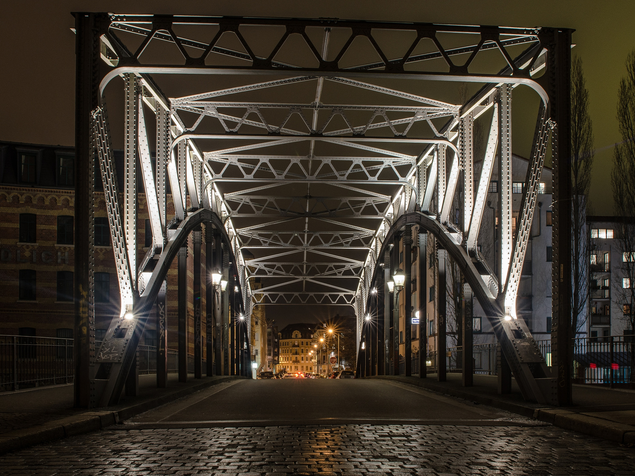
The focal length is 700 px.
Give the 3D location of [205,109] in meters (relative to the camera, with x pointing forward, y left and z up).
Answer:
(18.14, 2.87, 3.32)

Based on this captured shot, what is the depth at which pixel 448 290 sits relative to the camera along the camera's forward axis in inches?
1481

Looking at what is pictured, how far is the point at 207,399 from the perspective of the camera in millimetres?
13951

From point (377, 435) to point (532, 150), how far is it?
18.6ft

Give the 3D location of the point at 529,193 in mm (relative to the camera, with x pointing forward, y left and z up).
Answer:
(11347, -3464, 732)

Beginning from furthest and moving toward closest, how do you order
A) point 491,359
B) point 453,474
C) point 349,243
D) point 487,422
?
1. point 349,243
2. point 491,359
3. point 487,422
4. point 453,474

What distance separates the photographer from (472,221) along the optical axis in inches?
566

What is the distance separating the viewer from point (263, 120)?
17.4 metres

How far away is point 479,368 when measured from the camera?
26.3 metres

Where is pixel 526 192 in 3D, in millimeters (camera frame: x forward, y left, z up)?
(11465, -3456, 747)

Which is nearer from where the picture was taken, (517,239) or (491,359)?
(517,239)

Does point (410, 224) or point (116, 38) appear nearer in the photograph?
point (116, 38)

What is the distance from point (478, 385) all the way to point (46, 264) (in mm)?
27858

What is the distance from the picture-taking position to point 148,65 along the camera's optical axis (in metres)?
11.1

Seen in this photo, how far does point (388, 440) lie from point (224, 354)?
21.7m

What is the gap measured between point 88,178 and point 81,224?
0.74m

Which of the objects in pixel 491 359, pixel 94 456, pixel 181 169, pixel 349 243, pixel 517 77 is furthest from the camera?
pixel 349 243

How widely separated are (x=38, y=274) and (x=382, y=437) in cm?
3219

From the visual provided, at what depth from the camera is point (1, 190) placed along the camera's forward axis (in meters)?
35.8

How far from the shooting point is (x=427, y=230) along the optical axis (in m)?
17.8

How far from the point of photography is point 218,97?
19891 millimetres

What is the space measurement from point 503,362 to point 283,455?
6.64 meters
